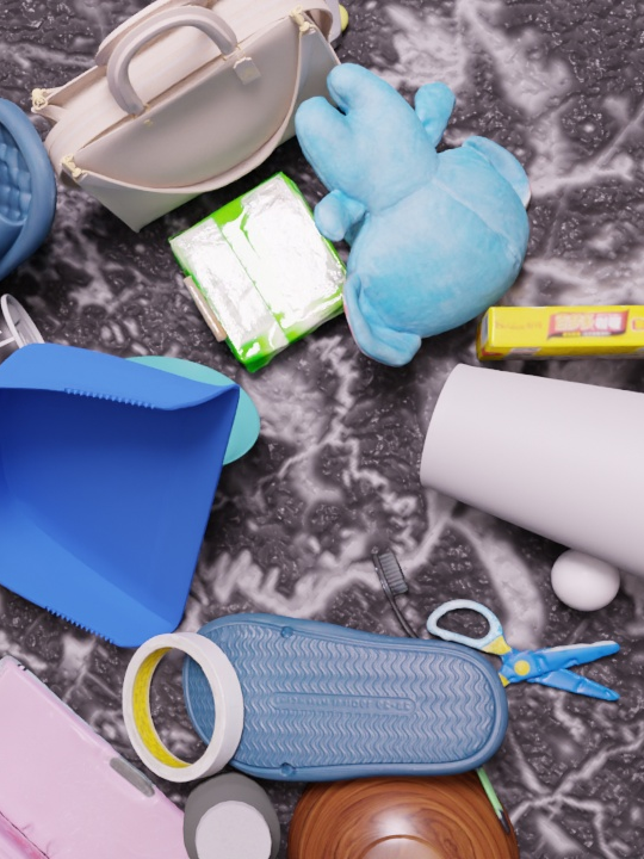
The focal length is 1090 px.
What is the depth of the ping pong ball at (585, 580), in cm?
68.6
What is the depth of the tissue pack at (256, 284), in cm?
74.3
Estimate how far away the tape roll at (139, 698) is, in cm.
71.3
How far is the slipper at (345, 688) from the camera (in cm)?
69.6
